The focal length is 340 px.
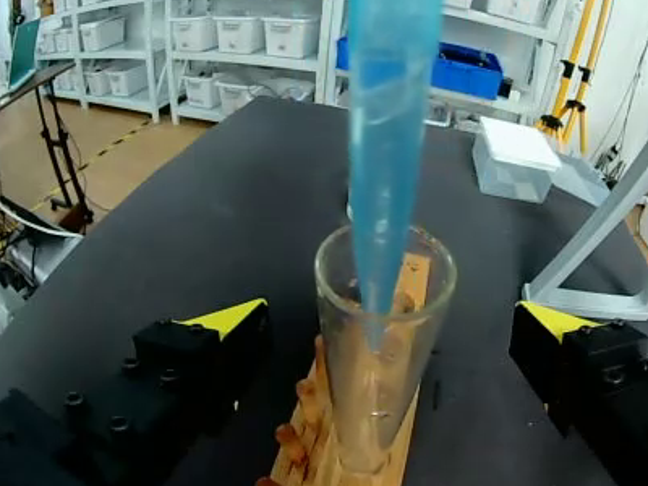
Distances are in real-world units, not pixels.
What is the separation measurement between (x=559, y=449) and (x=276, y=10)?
2.51 metres

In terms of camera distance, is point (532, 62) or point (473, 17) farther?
point (532, 62)

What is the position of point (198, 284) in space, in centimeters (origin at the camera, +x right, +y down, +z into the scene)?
(-11.9, 4.2, 30.7)

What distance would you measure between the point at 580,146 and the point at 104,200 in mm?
2739

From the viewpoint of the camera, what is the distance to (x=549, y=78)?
1.24 metres

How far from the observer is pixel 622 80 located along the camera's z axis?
4.630 feet

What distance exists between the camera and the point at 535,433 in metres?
0.19

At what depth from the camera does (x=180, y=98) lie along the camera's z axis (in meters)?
2.37

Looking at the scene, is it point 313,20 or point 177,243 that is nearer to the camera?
point 177,243

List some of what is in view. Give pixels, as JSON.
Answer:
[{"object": "clear test tube", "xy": [383, 358]}]

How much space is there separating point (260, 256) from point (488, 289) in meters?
0.23

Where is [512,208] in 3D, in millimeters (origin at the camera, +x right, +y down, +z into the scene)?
(247, -41, 401)

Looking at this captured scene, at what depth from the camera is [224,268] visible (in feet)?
1.06

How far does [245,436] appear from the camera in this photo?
0.21 m

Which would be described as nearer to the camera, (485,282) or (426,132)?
(485,282)

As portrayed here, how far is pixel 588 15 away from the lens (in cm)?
88.0

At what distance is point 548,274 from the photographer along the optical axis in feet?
0.85

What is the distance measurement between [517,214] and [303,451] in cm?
37.5
